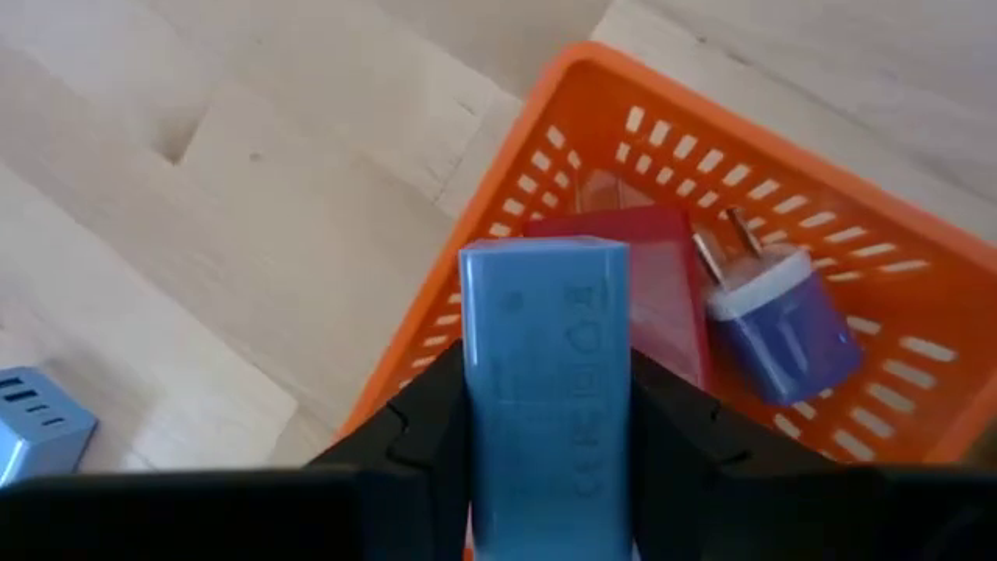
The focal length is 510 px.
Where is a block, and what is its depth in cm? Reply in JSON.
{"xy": [549, 388], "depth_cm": 7.7}
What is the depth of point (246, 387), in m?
0.20
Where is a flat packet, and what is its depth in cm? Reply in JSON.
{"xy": [662, 289], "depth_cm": 11.2}
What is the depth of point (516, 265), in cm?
7.7
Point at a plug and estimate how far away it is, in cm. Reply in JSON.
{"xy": [773, 312], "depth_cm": 12.5}
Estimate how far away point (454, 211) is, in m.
0.18
